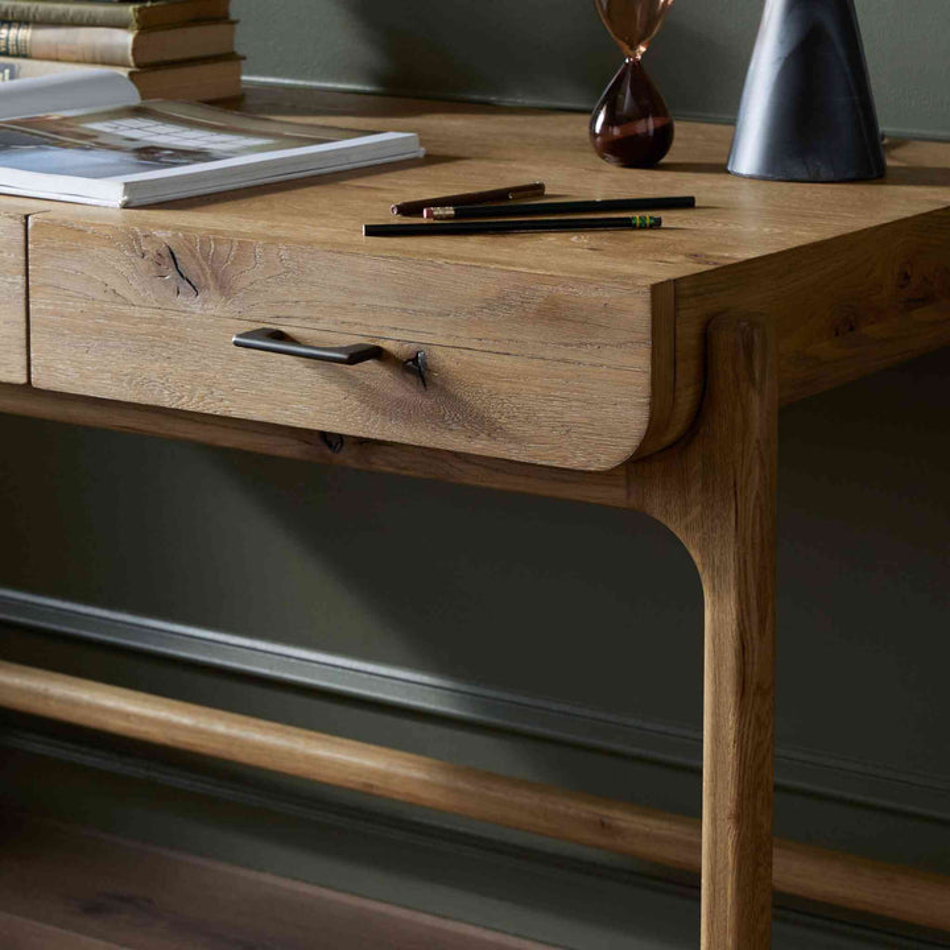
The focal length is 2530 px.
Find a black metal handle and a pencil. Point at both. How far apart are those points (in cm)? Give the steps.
Black metal handle: at (305, 351), depth ≈ 151.7 cm
Pencil: at (516, 226), depth ≈ 158.2 cm
Difference across the image ≈ 15.1 cm
Depth difference = 158.2 − 151.7 = 6.5 cm
Distance = √(difference across the image² + depth difference²) = √(15.1² + 6.5²) = 16.4 cm
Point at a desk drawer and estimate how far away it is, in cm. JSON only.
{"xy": [389, 306], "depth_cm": 151.9}
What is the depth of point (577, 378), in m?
1.461
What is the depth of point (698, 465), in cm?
152.3
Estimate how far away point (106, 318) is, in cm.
162.8
